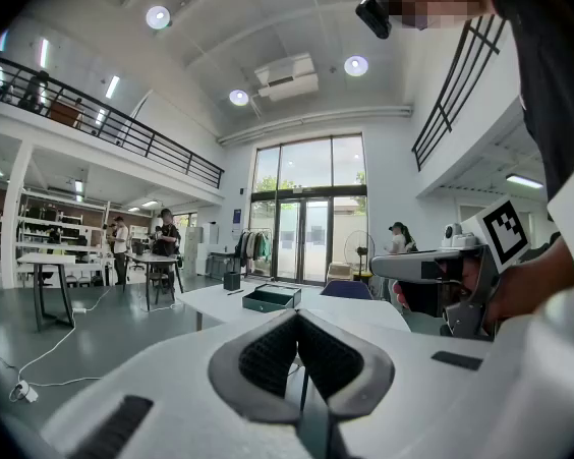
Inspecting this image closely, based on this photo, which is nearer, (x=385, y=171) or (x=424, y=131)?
(x=424, y=131)

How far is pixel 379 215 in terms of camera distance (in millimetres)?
3494

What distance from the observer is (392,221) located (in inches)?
131.86

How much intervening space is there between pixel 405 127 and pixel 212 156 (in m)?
6.399

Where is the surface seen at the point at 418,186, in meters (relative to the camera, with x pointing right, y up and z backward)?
(3.180, 1.070, -2.945)

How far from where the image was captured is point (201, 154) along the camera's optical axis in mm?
4599

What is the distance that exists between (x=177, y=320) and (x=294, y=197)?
402.0 cm

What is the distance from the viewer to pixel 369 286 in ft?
10.323

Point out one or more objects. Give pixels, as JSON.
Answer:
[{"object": "box side-on", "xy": [272, 300]}]

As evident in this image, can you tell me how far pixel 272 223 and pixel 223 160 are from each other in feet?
10.898

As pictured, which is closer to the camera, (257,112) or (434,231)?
(434,231)

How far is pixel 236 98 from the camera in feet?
11.577

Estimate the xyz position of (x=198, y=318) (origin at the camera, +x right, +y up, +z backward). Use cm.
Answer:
(-58.2, -57.4, -84.8)

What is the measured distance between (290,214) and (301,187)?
867 mm

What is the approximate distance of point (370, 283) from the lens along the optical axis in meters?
3.202

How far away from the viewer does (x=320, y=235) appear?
4.243 meters

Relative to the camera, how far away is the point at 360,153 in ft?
13.407

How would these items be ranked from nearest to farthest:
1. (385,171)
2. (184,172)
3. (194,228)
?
(385,171) → (184,172) → (194,228)
